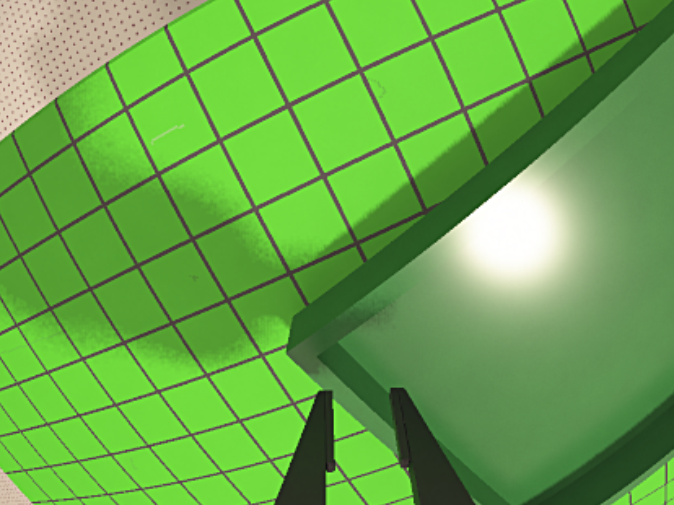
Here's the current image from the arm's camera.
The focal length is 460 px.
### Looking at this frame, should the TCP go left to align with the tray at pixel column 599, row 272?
no

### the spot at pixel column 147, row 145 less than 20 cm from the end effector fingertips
yes

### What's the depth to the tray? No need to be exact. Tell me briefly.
About 15 cm from the camera.

